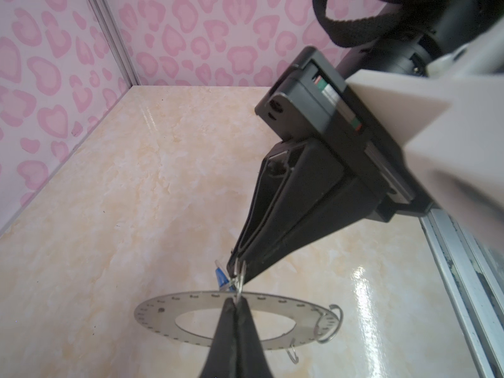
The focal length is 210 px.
claw tip to the disc distance - 2.4 centimetres
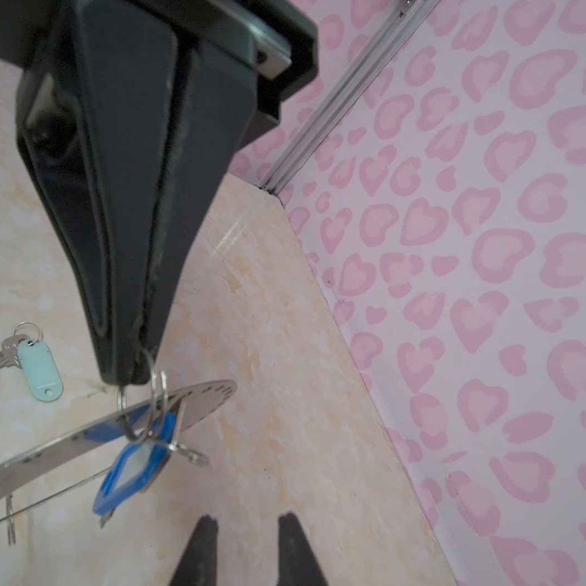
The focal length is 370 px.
claw tip to the pale mint green tag distance - 24.7 centimetres
